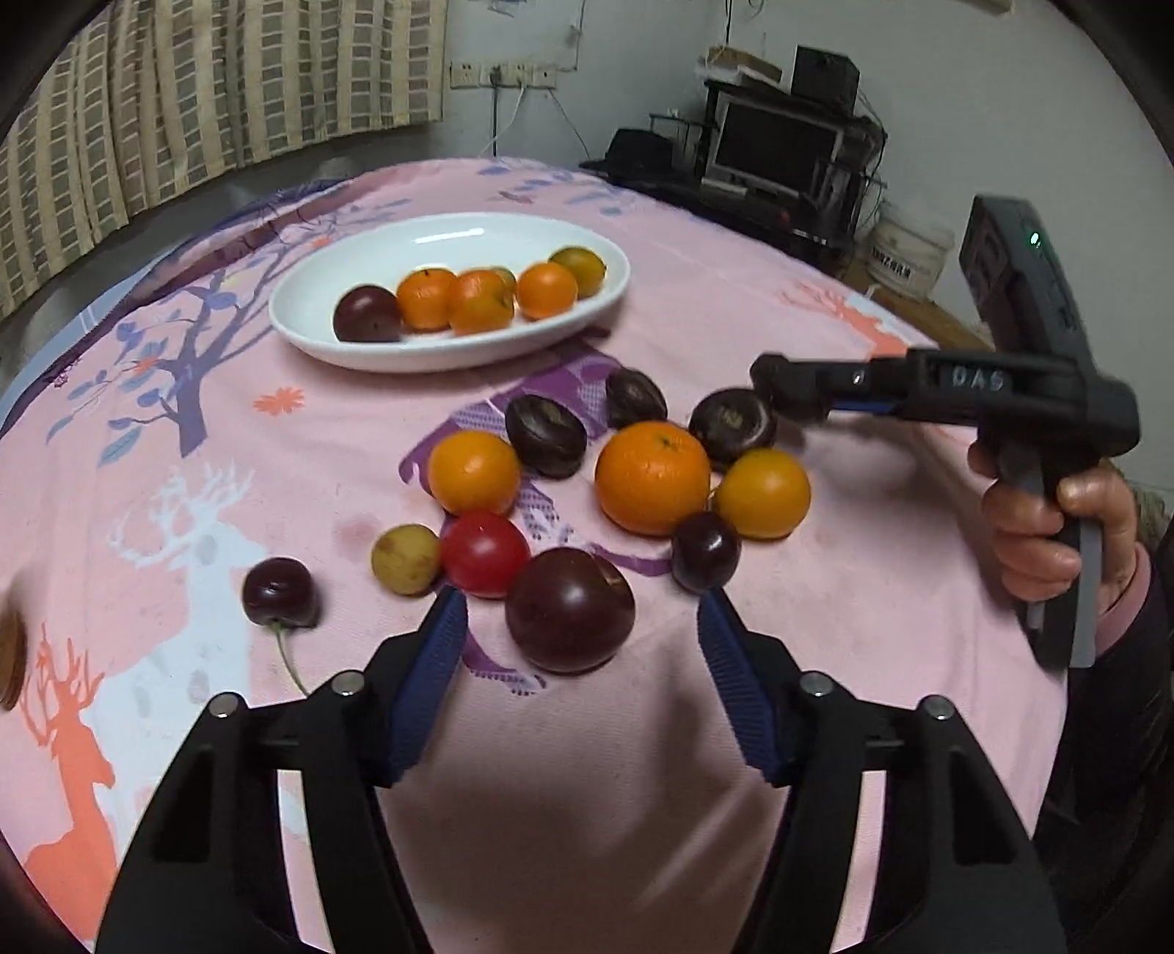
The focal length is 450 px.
(1) Suppose the cherry at [281, 591] is dragged straight away from the dark plum. Which way does it move in the camera's view, right or left?
Solution: left
(2) If the rule is 'grab the chestnut unless it is closer to the camera than the cherry at [281, 591]', should the chestnut be grabbed?
Solution: yes
(3) If y increases upward from the bottom of the image, is the y of the cherry at [281, 591] minus the y of the monitor negative or positive?
Solution: negative
(4) Reading this image like a line of Arabic text, which would you reach first, the red tomato at [485, 552] or the chestnut?
Solution: the chestnut
(5) If this photo were printed on clear film and viewed from the back, would the chestnut be on the right or left of the small yellow fruit at [406, 558]?
Solution: left
(6) If the small yellow fruit at [406, 558] were pushed directly away from the centre of the photo, which way would it move in the image, left or right?
Solution: left
